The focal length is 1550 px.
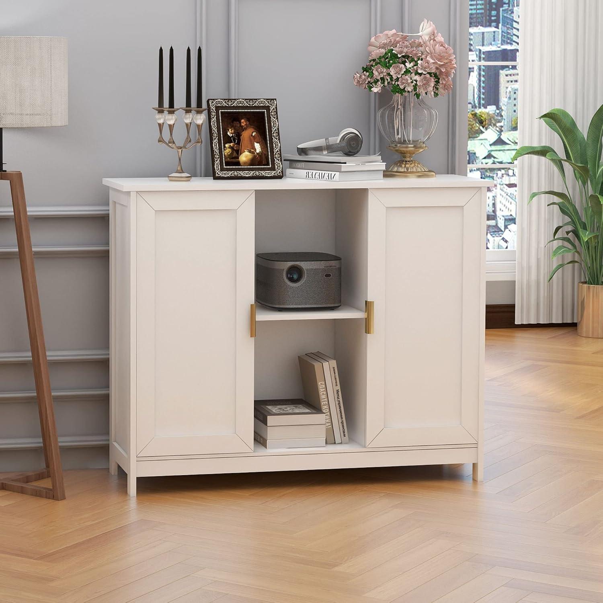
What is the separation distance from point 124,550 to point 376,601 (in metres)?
0.89

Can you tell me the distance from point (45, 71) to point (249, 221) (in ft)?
2.69

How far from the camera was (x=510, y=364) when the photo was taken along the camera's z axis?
29.4 ft

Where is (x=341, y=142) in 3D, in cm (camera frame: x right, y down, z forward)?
(14, -56, 545)

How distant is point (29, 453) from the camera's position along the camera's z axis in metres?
5.78

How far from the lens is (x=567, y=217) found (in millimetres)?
10958

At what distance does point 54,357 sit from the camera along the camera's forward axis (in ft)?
18.7

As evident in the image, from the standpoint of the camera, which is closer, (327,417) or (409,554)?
(409,554)

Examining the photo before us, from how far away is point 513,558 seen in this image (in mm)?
4399

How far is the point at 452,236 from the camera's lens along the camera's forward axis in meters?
5.35

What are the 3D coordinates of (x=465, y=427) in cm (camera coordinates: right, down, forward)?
(58, 45, 548)

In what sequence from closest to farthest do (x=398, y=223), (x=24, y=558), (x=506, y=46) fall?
(x=24, y=558) < (x=398, y=223) < (x=506, y=46)

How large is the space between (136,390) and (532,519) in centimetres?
135

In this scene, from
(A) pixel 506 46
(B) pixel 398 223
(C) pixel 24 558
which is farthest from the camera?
(A) pixel 506 46

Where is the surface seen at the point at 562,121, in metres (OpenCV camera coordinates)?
(1.68, -1.16, 9.99)

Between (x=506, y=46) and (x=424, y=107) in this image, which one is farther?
(x=506, y=46)

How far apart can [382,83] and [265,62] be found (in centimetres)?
49

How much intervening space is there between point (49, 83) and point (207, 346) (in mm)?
1006

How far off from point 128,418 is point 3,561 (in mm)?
972

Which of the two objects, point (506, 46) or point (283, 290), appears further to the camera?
point (506, 46)

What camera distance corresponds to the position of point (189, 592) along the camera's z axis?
3.99 m

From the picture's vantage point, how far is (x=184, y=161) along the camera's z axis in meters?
5.78

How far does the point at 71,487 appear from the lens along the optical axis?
5436 mm
